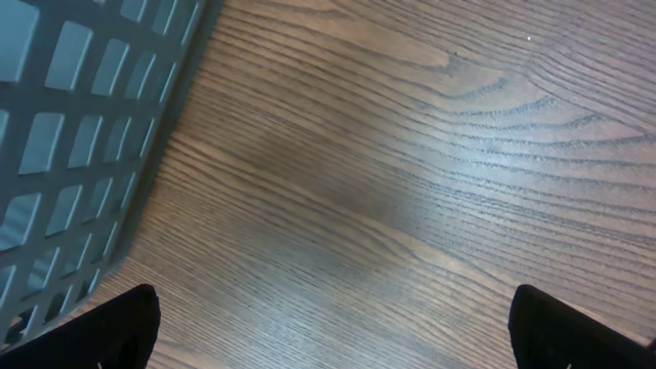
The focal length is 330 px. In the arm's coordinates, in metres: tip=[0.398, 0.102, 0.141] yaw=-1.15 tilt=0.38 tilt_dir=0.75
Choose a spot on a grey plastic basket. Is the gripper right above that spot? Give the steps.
Grey plastic basket: at (100, 55)
Going straight down, the gripper lands at: (354, 212)
Error right in the image ≈ -0.105 m
Error up in the image ≈ 0.083 m
Image right, in the arm's axes = (cos(yaw), sin(yaw)) = (cos(-1.15), sin(-1.15)) = (0.408, -0.913)
Image up, in the arm's axes = (-sin(yaw), cos(yaw)) = (0.913, 0.408)
Move = error right × image right + error up × image up = -0.105 × (0.408, -0.913) + 0.083 × (0.913, 0.408) = (0.033, 0.130) m
New position = tip + move = (0.398, 0.102) + (0.033, 0.130) = (0.431, 0.232) m
Distance to move = √(0.033² + 0.130²) = 0.134 m
Lined up (within 0.02 m)? 0.134 ≥ 0.02, so no
